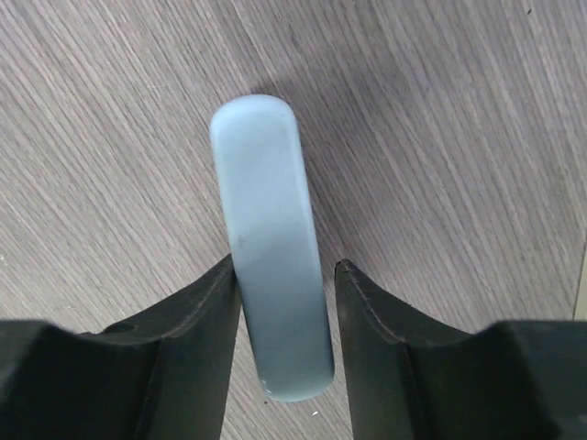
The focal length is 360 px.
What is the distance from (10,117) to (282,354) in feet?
0.478

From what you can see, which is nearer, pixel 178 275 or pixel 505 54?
pixel 505 54

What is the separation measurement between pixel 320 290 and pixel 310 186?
51 mm

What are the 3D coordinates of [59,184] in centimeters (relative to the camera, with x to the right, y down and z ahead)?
(-10.3, -1.5, 15.5)

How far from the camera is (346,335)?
4.35 inches

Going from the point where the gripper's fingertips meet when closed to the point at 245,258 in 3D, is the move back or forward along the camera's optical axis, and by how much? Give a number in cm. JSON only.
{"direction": "back", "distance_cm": 3.5}

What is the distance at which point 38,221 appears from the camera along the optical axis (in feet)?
0.526

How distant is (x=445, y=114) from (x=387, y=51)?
0.034 m

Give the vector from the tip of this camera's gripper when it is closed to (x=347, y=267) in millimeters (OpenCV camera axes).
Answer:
(21, -1, -23)

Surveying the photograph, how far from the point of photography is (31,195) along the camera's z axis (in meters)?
0.157

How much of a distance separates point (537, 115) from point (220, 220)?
0.451ft

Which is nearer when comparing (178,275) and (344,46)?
(344,46)

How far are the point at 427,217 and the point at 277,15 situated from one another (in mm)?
102

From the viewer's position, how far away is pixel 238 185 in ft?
0.361

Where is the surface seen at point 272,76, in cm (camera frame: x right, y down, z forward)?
(-0.9, -5.6, 14.0)

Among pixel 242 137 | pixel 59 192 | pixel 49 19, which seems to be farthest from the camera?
pixel 59 192

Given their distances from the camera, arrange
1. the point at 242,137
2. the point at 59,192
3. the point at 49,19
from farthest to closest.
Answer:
the point at 59,192
the point at 49,19
the point at 242,137

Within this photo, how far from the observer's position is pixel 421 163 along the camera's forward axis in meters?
0.149

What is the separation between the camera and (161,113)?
0.145m

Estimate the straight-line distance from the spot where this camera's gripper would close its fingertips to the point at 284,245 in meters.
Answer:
0.037

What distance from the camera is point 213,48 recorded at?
0.137m

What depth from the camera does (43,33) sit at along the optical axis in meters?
0.137

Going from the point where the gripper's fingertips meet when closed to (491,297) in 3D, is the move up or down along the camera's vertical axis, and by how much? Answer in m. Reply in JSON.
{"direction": "down", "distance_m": 0.019}

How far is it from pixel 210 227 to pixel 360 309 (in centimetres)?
9.1

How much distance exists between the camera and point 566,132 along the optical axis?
145mm

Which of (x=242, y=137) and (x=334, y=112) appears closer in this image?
(x=242, y=137)

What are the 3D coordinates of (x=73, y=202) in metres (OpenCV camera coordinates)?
(-0.098, -0.008, 0.157)
